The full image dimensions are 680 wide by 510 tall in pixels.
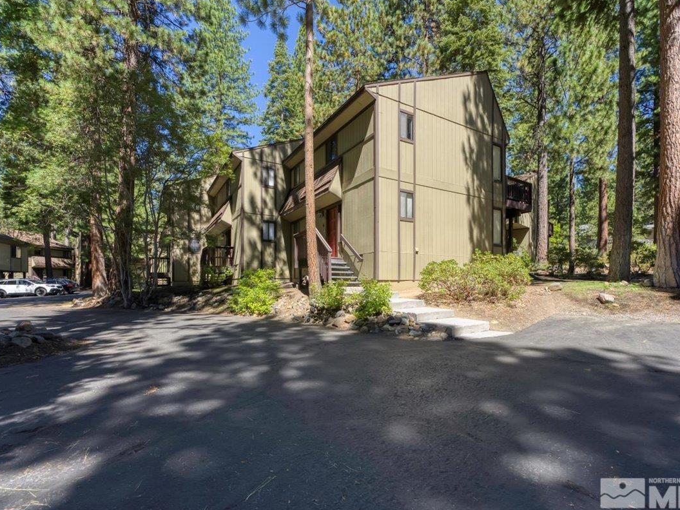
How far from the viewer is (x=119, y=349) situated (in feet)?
19.5

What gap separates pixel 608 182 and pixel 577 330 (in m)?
27.1

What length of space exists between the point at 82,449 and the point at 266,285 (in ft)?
28.9

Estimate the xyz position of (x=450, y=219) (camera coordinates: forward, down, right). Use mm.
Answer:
(13456, -1366, 4251)

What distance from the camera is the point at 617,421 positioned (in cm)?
289

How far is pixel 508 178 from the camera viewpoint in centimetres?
1627

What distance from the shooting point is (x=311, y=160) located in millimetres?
10748

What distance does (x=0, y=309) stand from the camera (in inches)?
550

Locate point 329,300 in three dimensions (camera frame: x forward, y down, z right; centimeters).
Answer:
(891, 117, -28)

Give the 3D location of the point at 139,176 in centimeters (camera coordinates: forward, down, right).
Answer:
(1304, -292, -750)

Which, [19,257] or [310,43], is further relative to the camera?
[19,257]

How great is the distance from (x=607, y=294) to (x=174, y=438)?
9350 mm

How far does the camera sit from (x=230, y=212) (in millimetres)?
19203

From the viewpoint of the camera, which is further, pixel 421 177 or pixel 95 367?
pixel 421 177

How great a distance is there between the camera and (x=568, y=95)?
16074mm

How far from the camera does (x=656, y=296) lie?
310 inches

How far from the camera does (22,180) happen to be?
67.3 feet

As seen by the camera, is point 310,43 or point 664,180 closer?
point 664,180

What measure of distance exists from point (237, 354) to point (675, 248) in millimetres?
10295

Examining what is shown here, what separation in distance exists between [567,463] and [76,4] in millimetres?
16843

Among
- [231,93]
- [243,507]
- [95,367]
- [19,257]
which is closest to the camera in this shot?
[243,507]

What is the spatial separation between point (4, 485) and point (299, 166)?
55.0ft

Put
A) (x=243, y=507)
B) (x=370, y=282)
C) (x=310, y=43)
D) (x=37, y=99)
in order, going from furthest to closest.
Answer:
(x=37, y=99) → (x=310, y=43) → (x=370, y=282) → (x=243, y=507)
